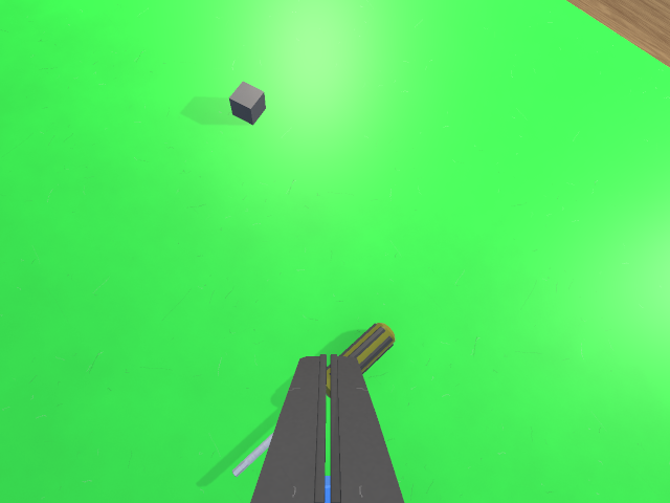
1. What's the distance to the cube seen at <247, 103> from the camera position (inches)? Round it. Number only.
15
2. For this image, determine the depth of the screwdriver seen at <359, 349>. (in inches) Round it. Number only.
12
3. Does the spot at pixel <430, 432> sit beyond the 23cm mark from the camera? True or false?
true
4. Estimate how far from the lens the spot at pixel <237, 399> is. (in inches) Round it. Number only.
12
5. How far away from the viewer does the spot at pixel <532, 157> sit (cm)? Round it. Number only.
41
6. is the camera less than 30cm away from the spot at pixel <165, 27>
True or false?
false
